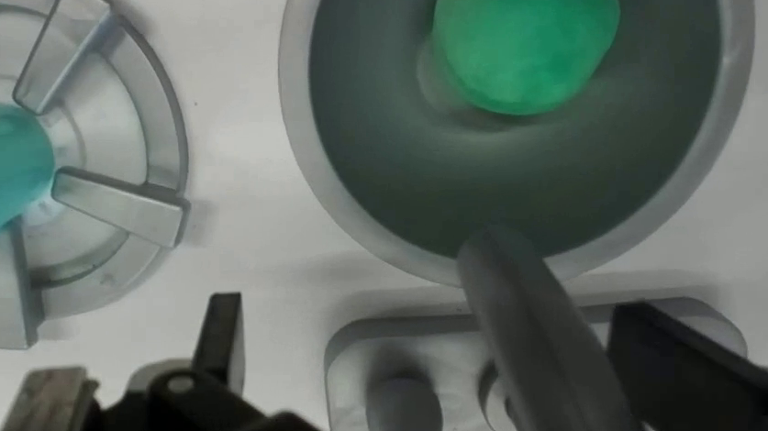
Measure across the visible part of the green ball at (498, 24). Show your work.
Physical size ≈ 7.3 cm
Edges: (433, 14), (612, 44)
Apparent size = √((612 - 433)² + (44 - 14)²) = 181 px
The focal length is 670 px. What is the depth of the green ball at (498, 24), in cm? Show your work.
Depth = focal length · physical size / apparent size = 670 · 7.3 / 181 = 27.0 cm
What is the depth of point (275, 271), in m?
0.290
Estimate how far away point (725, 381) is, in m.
0.120
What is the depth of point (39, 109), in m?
0.247
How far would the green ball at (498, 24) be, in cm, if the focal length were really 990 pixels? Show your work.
Depth = focal length · physical size / apparent size = 990 · 7.3 / 181 = 39.9 cm
